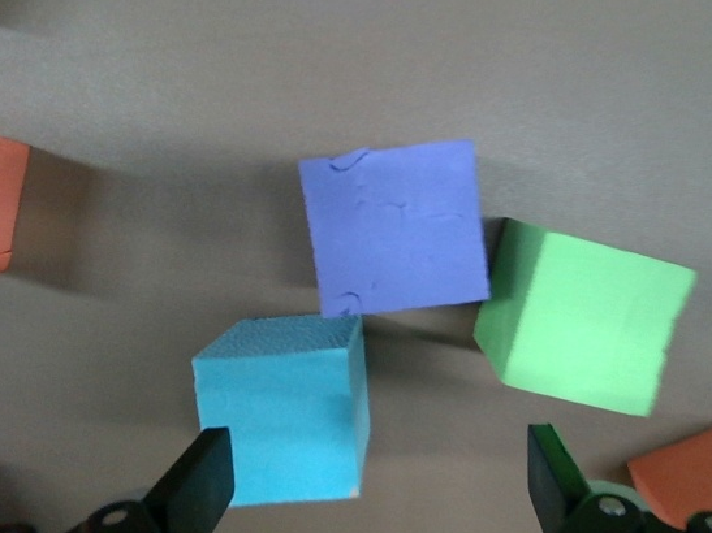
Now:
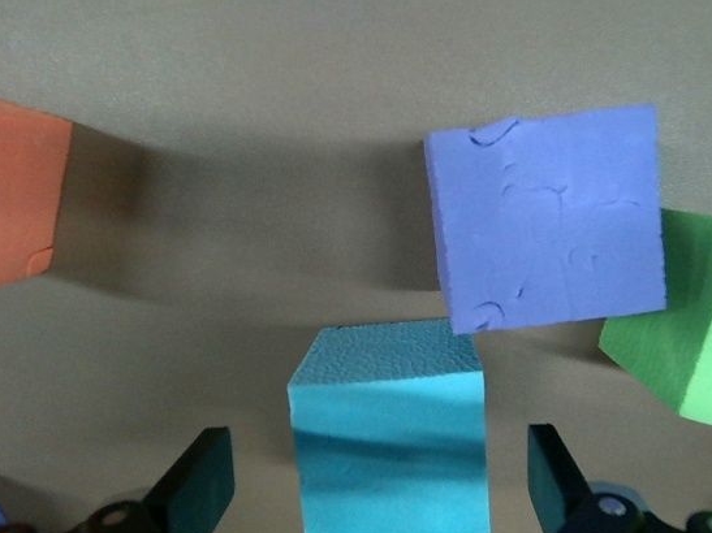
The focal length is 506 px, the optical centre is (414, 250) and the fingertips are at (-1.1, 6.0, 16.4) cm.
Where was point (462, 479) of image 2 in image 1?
[334, 435]
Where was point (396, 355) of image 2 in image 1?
[288, 338]
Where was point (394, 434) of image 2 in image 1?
[278, 399]
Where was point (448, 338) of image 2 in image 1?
[336, 325]
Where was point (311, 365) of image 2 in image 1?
[217, 346]
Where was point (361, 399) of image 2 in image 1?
[250, 370]
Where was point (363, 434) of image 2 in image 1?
[253, 399]
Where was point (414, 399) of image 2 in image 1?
[292, 370]
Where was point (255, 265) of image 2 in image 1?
[184, 266]
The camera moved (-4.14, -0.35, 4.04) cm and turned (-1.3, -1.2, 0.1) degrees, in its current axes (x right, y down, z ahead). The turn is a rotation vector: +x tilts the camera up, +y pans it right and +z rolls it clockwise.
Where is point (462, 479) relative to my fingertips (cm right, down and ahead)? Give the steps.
Same point in image 1: (334, 435)
Lens distortion: small
Corrected for the turn = (334, 435) rotated by (1.3, 1.2, -0.1) degrees = (346, 422)
Parallax in x = 346 − 462 = -116 px
Pixels from centre = 346 − 414 = -68 px
Depth = (focal length × move right − pixels from centre × move ahead) / parallax = (506 × (-4.14) − (-68) × 4.04) / (-116) = (-2094.84 − (-274.72)) / (-116) = -1820.12 / (-116) = 15.7 cm
Right of the camera = (x − centre x) × depth / focal length = (462 − 414) × 15.7 / 506 = 1.5 cm
Down from the camera = (y − centre y) × depth / focal length = (479 − 250) × 15.7 / 506 = 7.1 cm
Offset = (right, down, depth) − fingertips = (1.5, 7.1, 15.7) − (-1.1, 6.0, 16.4) = (2.6, 1.1, -0.7) cm
Between the fingers? maybe
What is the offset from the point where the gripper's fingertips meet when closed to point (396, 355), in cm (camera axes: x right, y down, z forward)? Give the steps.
Same point in image 1: (288, 338)
Lens distortion: small
Corrected for the turn = (288, 338) rotated by (1.3, 1.2, -0.1) degrees = (300, 326)
Parallax in x = 300 − 396 = -96 px
Pixels from centre = 300 − 414 = -114 px
Depth = (focal length × move right − pixels from centre × move ahead) / parallax = (506 × (-4.14) − (-114) × 4.04) / (-96) = (-2094.84 − (-460.56)) / (-96) = -1634.28 / (-96) = 17.0 cm
Right of the camera = (x − centre x) × depth / focal length = (396 − 414) × 17.0 / 506 = -0.6 cm
Down from the camera = (y − centre y) × depth / focal length = (355 − 250) × 17.0 / 506 = 3.5 cm
Offset = (right, down, depth) − fingertips = (-0.6, 3.5, 17.0) − (-1.1, 6.0, 16.4) = (0.5, -2.5, 0.6) cm
Between the fingers? no
